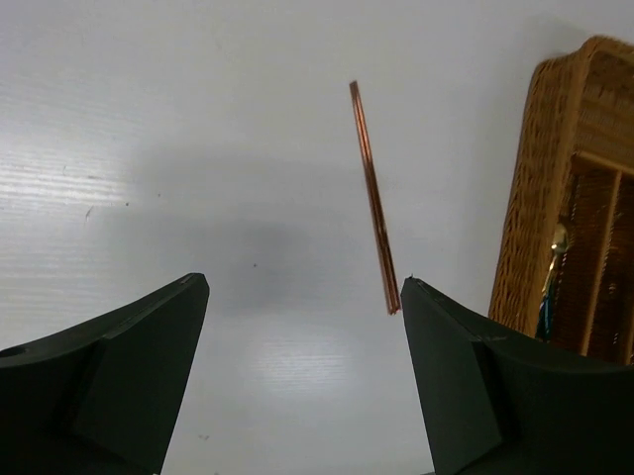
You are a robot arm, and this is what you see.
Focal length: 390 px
In camera coordinates, point (x=102, y=324) has a depth of 9.4 cm.
Point (x=361, y=450) lies at roughly 41.0 cm from the camera.
Seen from the camera, point (x=321, y=129) lies at a depth of 34.8 cm.
As far as I can tell, point (x=263, y=181) is 33.2 cm from the camera.
Relative to the camera, point (x=71, y=235) sits at a depth of 28.0 cm.
